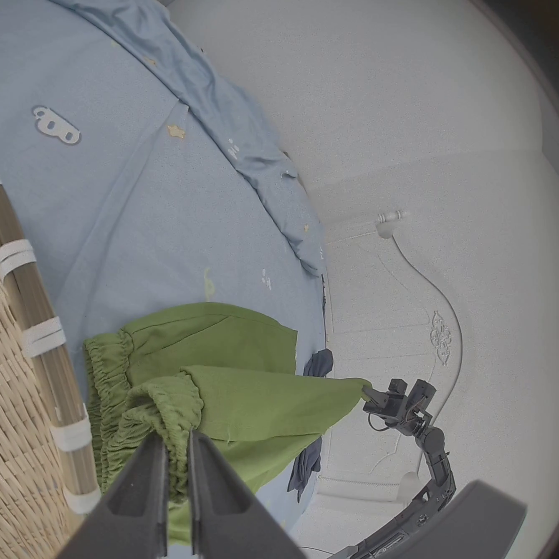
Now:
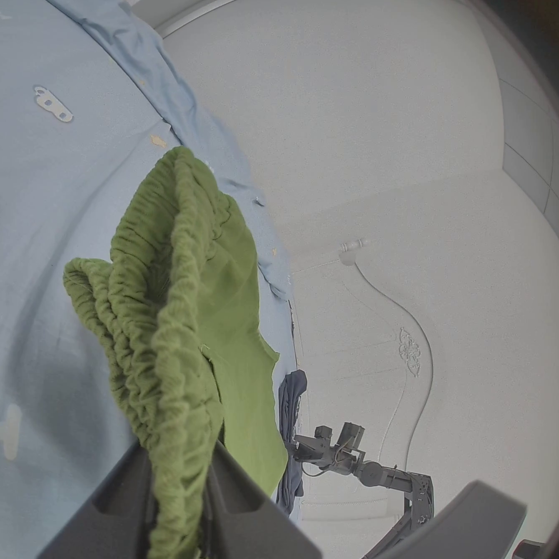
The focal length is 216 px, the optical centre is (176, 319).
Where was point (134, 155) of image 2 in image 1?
[151, 159]
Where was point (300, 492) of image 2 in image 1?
[317, 468]
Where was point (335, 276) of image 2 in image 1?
[371, 249]
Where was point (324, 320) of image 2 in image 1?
[357, 296]
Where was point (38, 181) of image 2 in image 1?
[58, 229]
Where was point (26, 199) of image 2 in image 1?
[51, 253]
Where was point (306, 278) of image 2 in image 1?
[340, 249]
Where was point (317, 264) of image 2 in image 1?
[352, 234]
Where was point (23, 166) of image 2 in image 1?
[41, 216]
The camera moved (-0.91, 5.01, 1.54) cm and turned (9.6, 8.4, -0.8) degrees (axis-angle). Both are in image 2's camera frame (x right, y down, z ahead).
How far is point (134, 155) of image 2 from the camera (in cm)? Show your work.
Match in image 1: (151, 159)
Lens distortion: too large to triangulate
Estimated depth: about 21.8 cm
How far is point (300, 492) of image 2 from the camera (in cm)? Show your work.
Match in image 1: (317, 468)
Lens distortion: too large to triangulate
Estimated depth: about 56.9 cm
